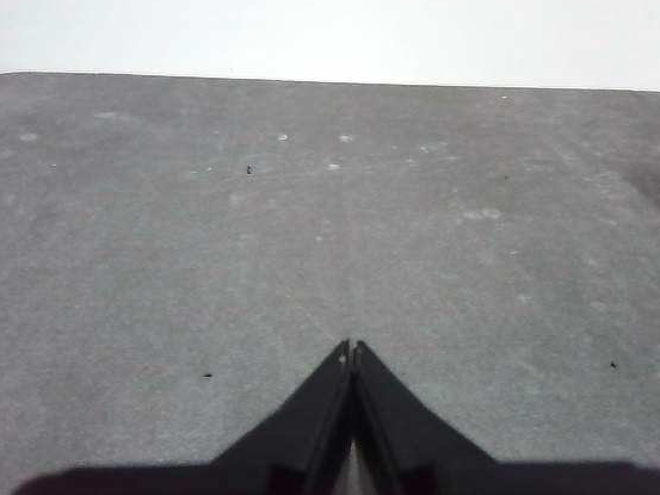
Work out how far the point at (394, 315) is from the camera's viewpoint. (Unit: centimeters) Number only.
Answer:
32.2
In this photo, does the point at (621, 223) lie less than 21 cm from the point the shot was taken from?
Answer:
no
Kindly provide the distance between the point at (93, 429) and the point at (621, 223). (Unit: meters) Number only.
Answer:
0.394
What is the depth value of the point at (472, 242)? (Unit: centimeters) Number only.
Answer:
39.4
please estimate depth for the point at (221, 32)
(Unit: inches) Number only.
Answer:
26.3
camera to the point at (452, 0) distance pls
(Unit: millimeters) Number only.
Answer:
660
